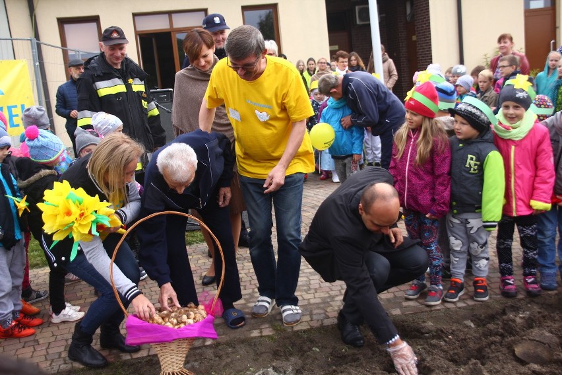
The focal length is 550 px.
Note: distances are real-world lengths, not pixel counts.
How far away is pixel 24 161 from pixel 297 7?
33.6ft

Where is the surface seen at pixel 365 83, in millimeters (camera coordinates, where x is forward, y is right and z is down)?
(5734, 888, -1089)

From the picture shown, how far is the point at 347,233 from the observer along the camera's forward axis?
11.0ft

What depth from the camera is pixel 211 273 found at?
5059 mm

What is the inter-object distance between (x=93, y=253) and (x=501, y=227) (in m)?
3.15

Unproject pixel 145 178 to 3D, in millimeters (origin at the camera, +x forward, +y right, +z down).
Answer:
(3709, -919, -60)

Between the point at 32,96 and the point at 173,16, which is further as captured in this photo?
the point at 173,16

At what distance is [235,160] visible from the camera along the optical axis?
4.32m

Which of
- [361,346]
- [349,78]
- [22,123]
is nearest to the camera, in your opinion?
[361,346]

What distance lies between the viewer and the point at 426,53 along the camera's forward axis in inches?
588

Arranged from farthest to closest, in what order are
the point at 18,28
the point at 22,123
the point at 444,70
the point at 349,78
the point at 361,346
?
the point at 444,70, the point at 18,28, the point at 22,123, the point at 349,78, the point at 361,346

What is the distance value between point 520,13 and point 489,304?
500 inches

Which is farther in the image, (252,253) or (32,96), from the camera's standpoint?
(32,96)

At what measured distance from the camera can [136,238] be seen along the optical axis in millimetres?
5539

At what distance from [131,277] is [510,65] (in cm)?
594

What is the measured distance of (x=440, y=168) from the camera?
4242mm

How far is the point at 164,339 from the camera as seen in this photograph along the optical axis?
10.1ft

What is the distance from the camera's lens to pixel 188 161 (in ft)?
11.2

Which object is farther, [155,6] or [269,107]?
[155,6]

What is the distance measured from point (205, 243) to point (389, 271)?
2.95 meters

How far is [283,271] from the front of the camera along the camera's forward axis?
4195 mm

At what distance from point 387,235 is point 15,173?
117 inches

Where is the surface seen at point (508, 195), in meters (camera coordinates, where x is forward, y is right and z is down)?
(4.33, 1.80, 0.07)
